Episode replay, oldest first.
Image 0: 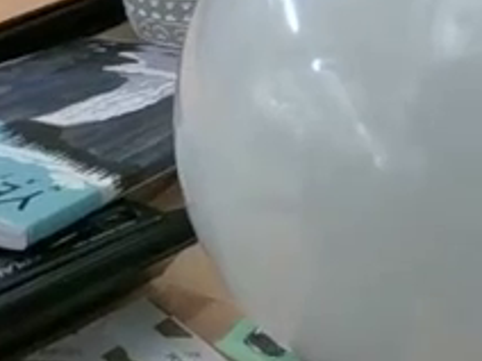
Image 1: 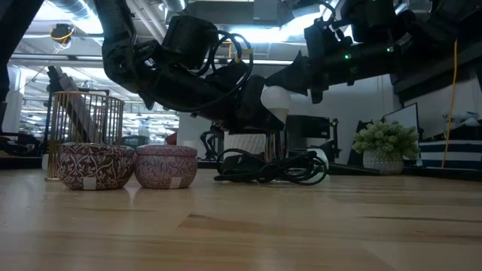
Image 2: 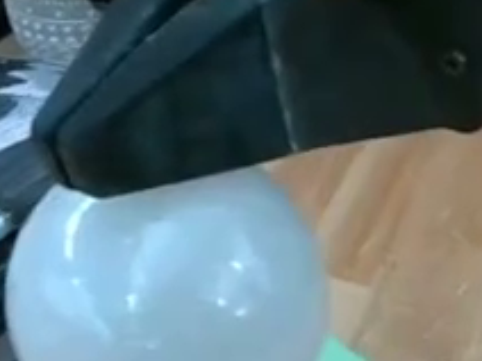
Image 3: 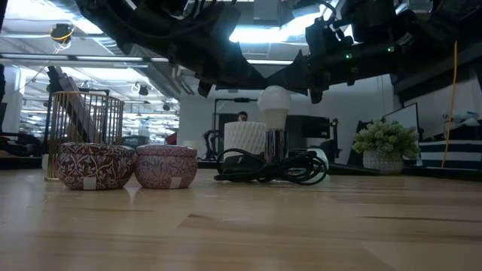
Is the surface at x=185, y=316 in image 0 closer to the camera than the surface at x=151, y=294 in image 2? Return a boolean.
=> false
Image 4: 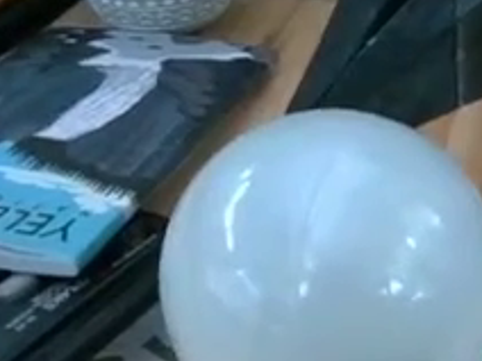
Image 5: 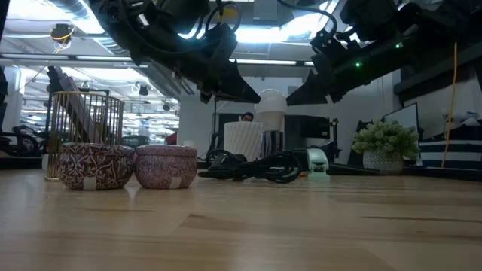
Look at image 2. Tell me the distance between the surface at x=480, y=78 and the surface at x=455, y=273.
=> 223mm
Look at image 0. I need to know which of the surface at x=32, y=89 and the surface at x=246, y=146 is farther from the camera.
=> the surface at x=32, y=89
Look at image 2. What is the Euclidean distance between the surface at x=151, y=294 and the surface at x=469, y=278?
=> 247mm
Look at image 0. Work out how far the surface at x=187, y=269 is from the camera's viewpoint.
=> 270mm
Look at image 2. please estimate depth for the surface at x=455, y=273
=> 335mm
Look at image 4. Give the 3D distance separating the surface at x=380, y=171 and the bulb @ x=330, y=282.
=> 21mm
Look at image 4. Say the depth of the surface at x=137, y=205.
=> 305mm
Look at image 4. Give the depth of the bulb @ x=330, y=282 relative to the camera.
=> 113mm
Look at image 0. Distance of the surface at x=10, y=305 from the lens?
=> 208mm
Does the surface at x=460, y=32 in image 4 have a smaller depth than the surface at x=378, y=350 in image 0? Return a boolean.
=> false
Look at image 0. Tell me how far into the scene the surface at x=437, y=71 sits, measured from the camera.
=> 53mm
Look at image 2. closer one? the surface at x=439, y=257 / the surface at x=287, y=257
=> the surface at x=287, y=257
